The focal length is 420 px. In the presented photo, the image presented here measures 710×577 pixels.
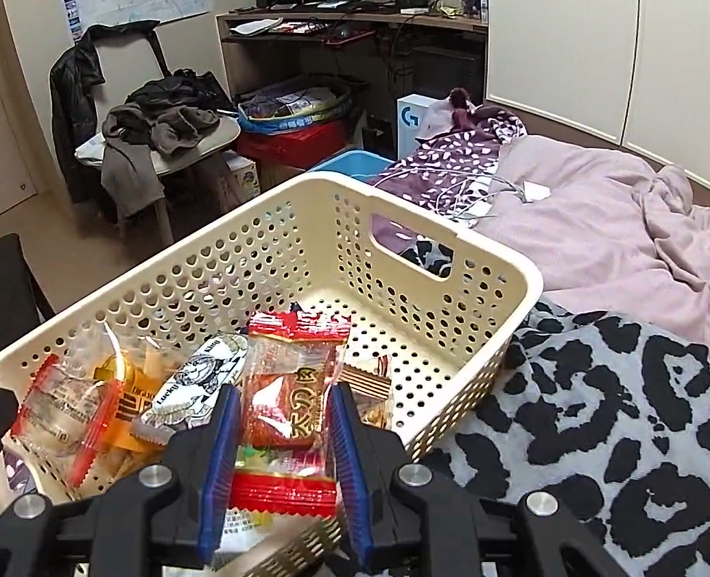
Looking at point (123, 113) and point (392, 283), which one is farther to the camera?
point (123, 113)

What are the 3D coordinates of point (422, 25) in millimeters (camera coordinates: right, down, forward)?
(257, -865, 1196)

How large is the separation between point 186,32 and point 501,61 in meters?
1.521

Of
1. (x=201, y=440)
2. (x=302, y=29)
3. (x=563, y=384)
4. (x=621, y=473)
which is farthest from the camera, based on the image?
(x=302, y=29)

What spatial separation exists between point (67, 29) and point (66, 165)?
0.663m

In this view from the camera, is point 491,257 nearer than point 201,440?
No

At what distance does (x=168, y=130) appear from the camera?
1.169 meters

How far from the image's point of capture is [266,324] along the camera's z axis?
0.138 metres

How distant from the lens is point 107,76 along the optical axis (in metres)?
1.276

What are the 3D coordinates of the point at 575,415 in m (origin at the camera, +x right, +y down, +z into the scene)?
(0.125, 0.069, 0.204)

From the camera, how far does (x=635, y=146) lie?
3.050 ft

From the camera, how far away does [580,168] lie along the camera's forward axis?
0.827 m

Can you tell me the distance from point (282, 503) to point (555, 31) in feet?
4.110

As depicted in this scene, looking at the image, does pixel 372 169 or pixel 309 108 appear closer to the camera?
pixel 372 169

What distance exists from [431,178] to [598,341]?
2.516 feet

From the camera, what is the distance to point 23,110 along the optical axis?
151.0 cm

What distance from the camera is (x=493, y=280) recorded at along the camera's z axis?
0.233m

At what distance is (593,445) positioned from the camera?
7.41 inches

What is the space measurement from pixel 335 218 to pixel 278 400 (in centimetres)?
21.4

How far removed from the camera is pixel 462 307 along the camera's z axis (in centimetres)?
26.4

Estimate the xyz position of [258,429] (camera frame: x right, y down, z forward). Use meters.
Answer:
(-0.028, 0.042, 0.117)

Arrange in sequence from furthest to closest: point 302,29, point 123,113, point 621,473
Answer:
point 302,29 → point 123,113 → point 621,473

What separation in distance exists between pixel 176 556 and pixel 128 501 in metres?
0.014
